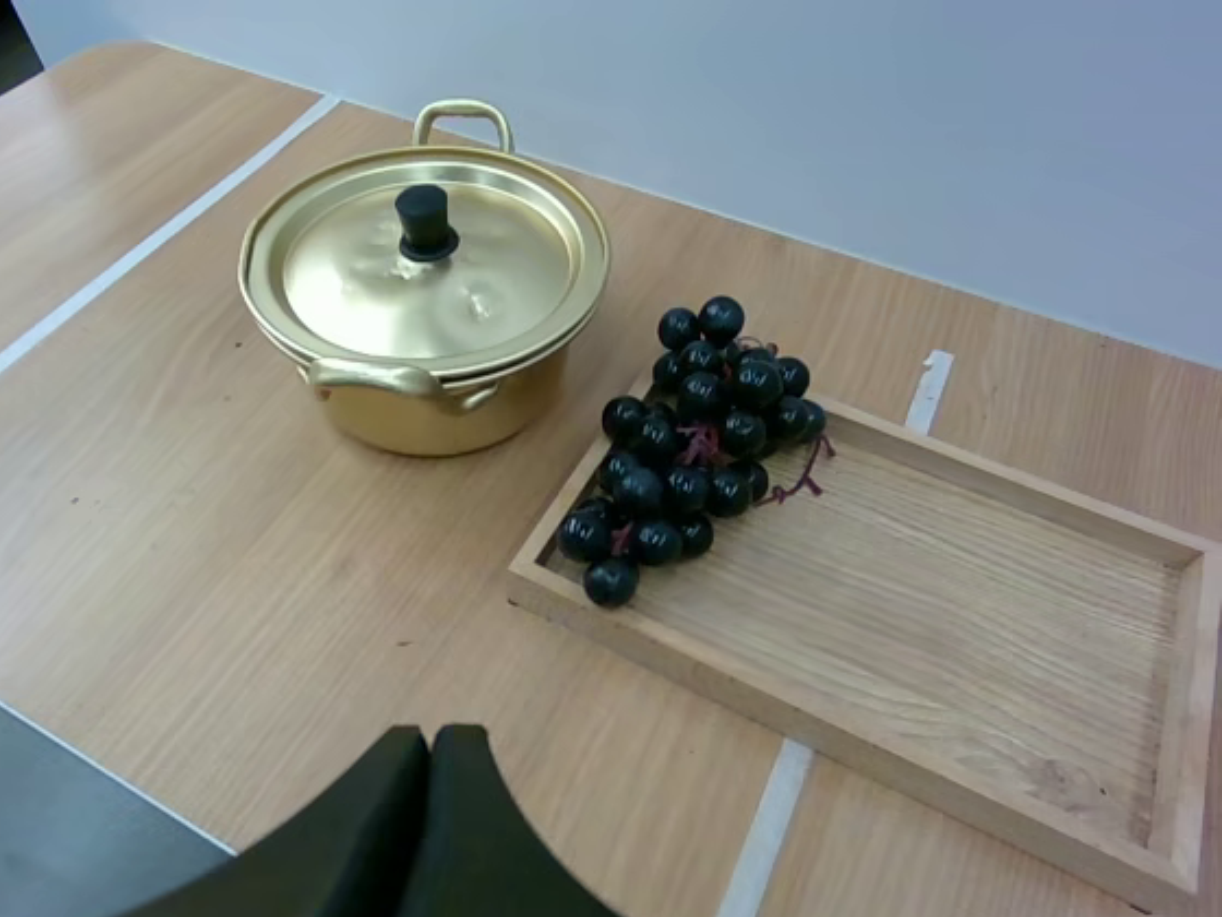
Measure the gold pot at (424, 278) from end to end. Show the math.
Actual span ≈ 16.3 cm
Opposite edges: (346, 163), (538, 414)
Span in the image = sqrt((538 - 346)^2 + (414 - 163)^2) = 316 px
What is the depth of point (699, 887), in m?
0.297
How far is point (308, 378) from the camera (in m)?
0.328
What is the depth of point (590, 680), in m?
0.345
